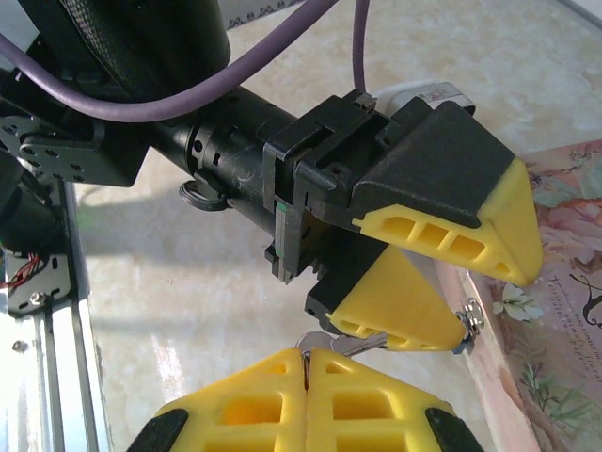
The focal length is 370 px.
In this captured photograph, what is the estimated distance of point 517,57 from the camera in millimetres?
481

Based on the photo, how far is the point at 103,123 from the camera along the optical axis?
0.584ft

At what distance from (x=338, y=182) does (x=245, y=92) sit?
0.094 m

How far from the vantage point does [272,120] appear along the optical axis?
0.168 meters

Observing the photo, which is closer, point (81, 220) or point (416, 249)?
point (416, 249)

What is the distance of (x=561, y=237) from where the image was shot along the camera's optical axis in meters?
0.275

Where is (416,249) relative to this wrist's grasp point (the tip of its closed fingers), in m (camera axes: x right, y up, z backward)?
(0.038, 0.029, -0.031)

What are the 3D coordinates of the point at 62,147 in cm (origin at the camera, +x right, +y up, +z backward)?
(-11.8, 4.1, -18.1)

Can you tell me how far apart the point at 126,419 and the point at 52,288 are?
0.164 metres

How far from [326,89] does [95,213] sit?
1.095 feet

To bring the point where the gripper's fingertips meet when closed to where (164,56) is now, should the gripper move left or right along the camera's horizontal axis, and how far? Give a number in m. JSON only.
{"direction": "left", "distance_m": 0.051}

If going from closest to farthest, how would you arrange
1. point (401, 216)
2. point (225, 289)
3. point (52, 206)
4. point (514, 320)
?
point (401, 216) → point (514, 320) → point (225, 289) → point (52, 206)

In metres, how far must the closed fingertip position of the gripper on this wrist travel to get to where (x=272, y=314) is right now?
0.274

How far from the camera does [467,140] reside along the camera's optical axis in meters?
0.125

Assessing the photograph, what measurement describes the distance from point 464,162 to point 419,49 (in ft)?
1.538

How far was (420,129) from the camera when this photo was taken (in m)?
0.125

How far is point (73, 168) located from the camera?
0.197 metres

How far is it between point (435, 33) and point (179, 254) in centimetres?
46.3

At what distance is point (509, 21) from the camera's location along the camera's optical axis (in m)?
0.516

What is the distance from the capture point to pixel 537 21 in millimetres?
509

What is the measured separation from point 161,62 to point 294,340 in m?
0.272

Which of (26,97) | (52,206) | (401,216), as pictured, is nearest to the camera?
(401,216)

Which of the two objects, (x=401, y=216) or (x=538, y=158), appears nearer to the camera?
(x=401, y=216)

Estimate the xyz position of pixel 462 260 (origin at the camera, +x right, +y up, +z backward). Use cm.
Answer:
(5.3, -1.0, -12.2)

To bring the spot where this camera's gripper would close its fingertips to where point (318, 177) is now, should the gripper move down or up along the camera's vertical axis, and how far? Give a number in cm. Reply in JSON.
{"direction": "up", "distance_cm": 5.2}

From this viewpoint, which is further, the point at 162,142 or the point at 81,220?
the point at 81,220

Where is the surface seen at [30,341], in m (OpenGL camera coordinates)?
(-0.279, -0.115, -0.377)
